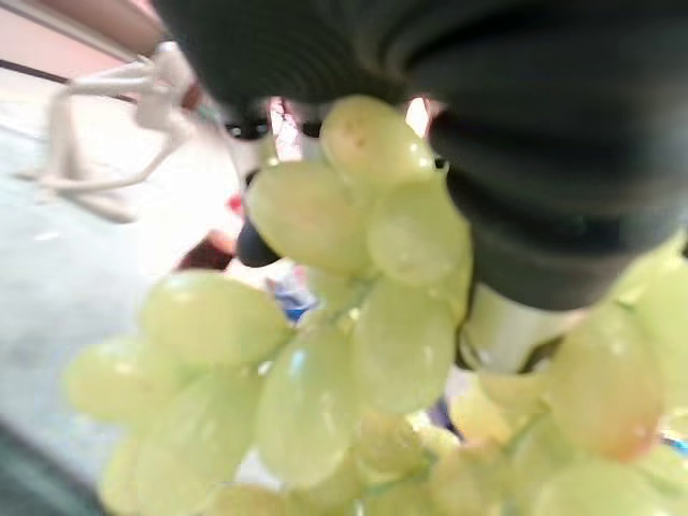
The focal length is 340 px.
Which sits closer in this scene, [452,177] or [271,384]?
[452,177]

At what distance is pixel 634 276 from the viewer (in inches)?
3.08

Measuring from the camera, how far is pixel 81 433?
9.07 inches

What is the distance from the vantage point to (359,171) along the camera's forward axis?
0.079 metres

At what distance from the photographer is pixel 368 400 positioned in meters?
0.080

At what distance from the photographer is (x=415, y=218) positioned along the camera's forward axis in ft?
0.234

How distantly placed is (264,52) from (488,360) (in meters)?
0.082

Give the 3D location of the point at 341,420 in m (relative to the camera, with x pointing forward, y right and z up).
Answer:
(0.080, -0.002, -0.034)

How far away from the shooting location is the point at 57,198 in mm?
378

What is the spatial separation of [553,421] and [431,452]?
0.125 ft

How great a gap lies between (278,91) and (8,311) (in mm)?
311

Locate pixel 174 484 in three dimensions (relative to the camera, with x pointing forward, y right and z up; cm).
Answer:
(7.9, -4.2, -4.9)

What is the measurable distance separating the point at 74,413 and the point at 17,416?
0.032 m

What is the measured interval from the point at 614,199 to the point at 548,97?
0.64 inches

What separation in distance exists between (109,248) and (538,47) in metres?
0.446

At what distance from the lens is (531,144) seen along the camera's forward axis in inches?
1.87

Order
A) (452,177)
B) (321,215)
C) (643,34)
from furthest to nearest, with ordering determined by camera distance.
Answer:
(321,215)
(452,177)
(643,34)

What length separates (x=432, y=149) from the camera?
0.198 ft

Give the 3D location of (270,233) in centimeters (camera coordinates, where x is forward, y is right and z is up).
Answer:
(8.6, -2.1, 1.1)

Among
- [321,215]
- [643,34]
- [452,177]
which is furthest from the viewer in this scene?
[321,215]

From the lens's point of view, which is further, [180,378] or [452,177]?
[180,378]

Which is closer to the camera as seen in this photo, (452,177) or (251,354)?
(452,177)

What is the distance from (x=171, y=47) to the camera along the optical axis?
1.161ft
